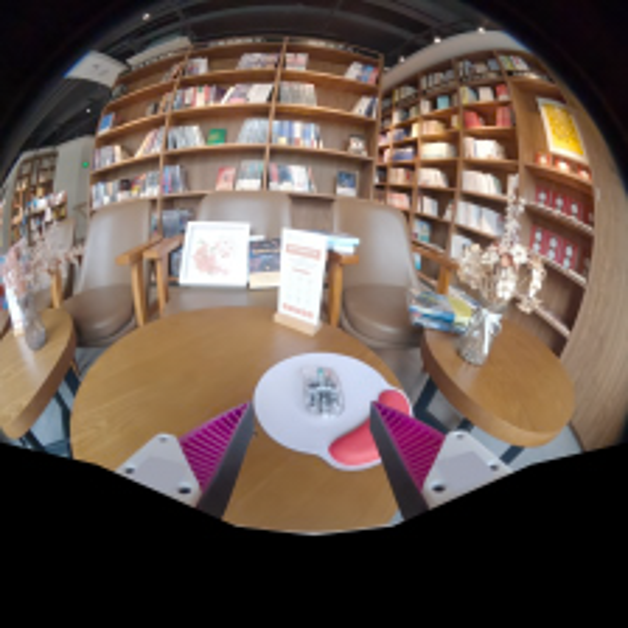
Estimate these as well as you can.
(1) Please tell me the depth of pixel (x=175, y=301) as seen from the camera. I need it in inches. A rough figure will do. Just the number.
Solution: 32
(2) Pick the farther one: pixel (x=332, y=461) or pixel (x=382, y=133).
Solution: pixel (x=382, y=133)
(3) Which is further off, pixel (x=178, y=200) or pixel (x=273, y=292)?
Solution: pixel (x=178, y=200)
(4) Check which of pixel (x=180, y=206) and pixel (x=444, y=486) is farther from the camera.
Solution: pixel (x=180, y=206)
(5) What is the Euclidean distance between pixel (x=444, y=486) and pixel (x=180, y=206)? I need it in inches. A rough figure will do. Just the number.
Solution: 94
(6) Could you work out the distance between pixel (x=382, y=133) and pixel (x=178, y=200)? I need it in inches. A rough figure will do. Just the number.
Solution: 133
